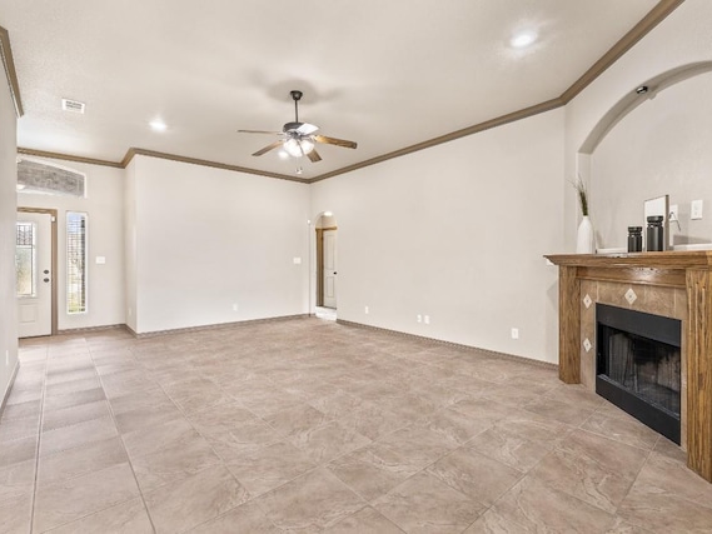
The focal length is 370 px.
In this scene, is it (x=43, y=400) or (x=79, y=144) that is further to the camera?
(x=79, y=144)

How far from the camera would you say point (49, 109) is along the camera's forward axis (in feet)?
14.9

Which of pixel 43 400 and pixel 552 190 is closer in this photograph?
pixel 43 400

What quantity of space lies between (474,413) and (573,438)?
0.73 m

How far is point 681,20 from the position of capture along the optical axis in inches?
97.7

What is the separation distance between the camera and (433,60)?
11.0 ft

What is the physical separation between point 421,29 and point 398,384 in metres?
3.23

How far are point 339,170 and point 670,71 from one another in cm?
540

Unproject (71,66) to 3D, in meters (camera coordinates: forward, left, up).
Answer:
(3.53, 2.67, 1.88)

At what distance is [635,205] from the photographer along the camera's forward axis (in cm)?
321

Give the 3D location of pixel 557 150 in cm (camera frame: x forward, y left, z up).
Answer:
(412, -229, 132)

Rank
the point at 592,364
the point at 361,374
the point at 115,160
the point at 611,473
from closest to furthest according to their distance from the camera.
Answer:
the point at 611,473, the point at 592,364, the point at 361,374, the point at 115,160

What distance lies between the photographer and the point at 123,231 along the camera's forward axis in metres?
7.00

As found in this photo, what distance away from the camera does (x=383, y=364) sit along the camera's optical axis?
4.55 m

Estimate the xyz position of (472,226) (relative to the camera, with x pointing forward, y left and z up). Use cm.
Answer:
(502, -161, 55)

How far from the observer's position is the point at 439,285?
5480 mm

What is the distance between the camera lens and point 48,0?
8.75 feet

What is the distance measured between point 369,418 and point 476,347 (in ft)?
8.24

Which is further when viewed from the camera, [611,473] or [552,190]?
[552,190]

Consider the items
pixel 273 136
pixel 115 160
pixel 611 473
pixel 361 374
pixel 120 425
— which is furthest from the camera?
pixel 115 160

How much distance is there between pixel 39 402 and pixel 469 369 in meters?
4.32

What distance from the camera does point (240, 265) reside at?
285 inches

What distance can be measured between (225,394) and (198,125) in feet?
11.8
